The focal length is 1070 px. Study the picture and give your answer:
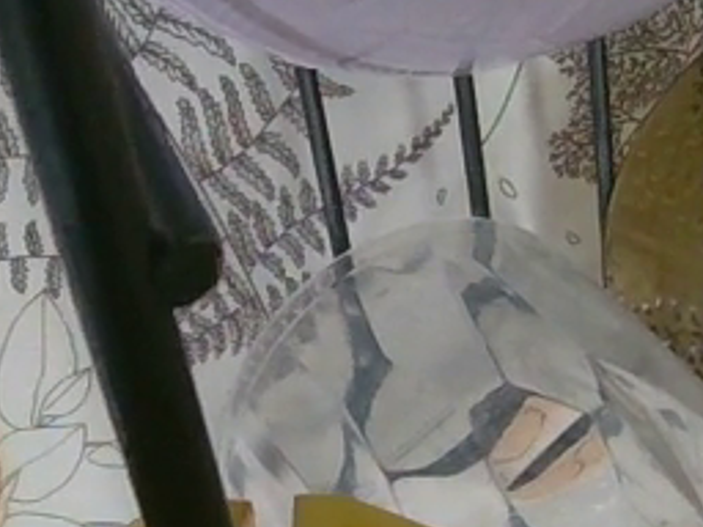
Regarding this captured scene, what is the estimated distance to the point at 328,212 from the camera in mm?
195

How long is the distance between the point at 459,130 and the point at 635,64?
0.131 feet

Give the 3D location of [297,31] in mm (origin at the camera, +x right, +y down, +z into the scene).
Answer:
(-6, -24, 111)

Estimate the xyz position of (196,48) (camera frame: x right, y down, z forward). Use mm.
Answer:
(-25, -35, 171)

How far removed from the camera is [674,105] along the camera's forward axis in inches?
7.34

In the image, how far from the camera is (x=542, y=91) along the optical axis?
207mm

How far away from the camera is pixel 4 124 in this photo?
0.162 meters

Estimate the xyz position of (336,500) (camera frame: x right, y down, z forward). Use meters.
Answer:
(-0.001, 0.019, 0.091)

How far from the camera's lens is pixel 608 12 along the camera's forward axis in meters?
0.110

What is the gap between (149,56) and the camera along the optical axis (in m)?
0.169

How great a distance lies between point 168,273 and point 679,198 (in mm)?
139

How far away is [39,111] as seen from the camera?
0.050 meters

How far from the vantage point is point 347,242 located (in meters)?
0.198

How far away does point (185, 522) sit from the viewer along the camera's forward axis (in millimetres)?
63

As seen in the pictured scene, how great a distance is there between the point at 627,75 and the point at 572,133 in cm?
1.6
